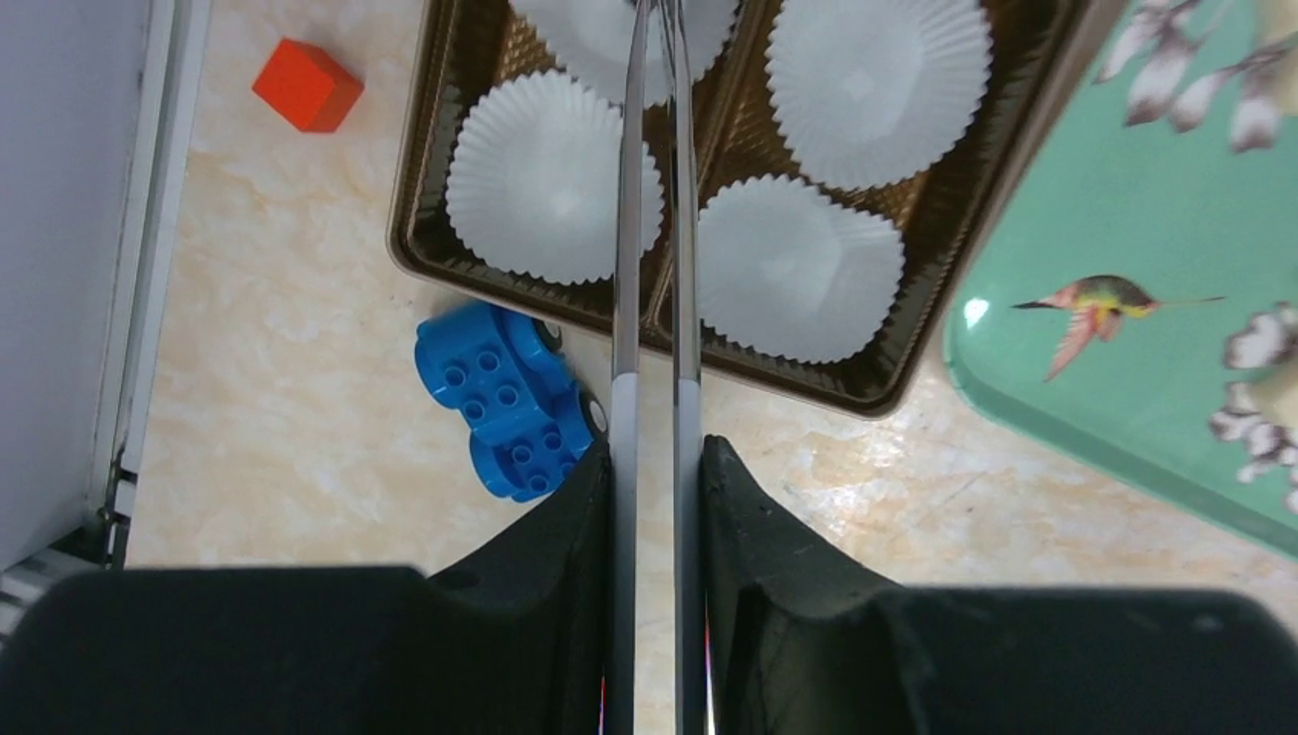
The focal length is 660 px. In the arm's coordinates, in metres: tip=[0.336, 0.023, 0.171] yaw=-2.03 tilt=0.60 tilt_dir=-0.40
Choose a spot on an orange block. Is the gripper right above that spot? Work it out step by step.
Orange block: pixel (303, 84)
Where the gripper would land: (671, 348)
Error right in the picture ≈ -0.141 m
Error up in the picture ≈ 0.096 m
Picture right, in the arm's axes = (cos(yaw), sin(yaw)) = (cos(-2.03), sin(-2.03)) = (-0.443, -0.896)
Picture up, in the arm's axes = (-sin(yaw), cos(yaw)) = (0.896, -0.443)
Move = error right × picture right + error up × picture up = -0.141 × (-0.443, -0.896) + 0.096 × (0.896, -0.443) = (0.148, 0.084) m
Target = tip + move = (0.336, 0.023) + (0.148, 0.084) = (0.484, 0.107) m
Length of the move = √(0.148² + 0.084²) = 0.170 m
Lined up (within 0.02 m)? 0.170 ≥ 0.02, so no
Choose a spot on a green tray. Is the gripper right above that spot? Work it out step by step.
Green tray: pixel (1147, 228)
Where the gripper would land: (671, 348)
Error right in the picture ≈ 0.196 m
Error up in the picture ≈ 0.042 m
Picture right, in the arm's axes = (cos(yaw), sin(yaw)) = (cos(-2.03), sin(-2.03)) = (-0.443, -0.896)
Picture up, in the arm's axes = (-sin(yaw), cos(yaw)) = (0.896, -0.443)
Move = error right × picture right + error up × picture up = 0.196 × (-0.443, -0.896) + 0.042 × (0.896, -0.443) = (-0.049, -0.194) m
Target = tip + move = (0.336, 0.023) + (-0.049, -0.194) = (0.287, -0.171) m
Length of the move = √((-0.049)² + (-0.194)²) = 0.200 m
Lined up (within 0.02 m)? 0.200 ≥ 0.02, so no
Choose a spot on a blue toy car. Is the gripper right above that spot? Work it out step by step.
Blue toy car: pixel (493, 371)
Where the gripper would land: (671, 348)
Error right in the picture ≈ -0.072 m
Error up in the picture ≈ -0.014 m
Picture right, in the arm's axes = (cos(yaw), sin(yaw)) = (cos(-2.03), sin(-2.03)) = (-0.443, -0.896)
Picture up, in the arm's axes = (-sin(yaw), cos(yaw)) = (0.896, -0.443)
Move = error right × picture right + error up × picture up = -0.072 × (-0.443, -0.896) + (-0.014) × (0.896, -0.443) = (0.019, 0.071) m
Target = tip + move = (0.336, 0.023) + (0.019, 0.071) = (0.355, 0.094) m
Length of the move = √(0.019² + 0.071²) = 0.073 m
Lined up (within 0.02 m)? 0.073 ≥ 0.02, so no
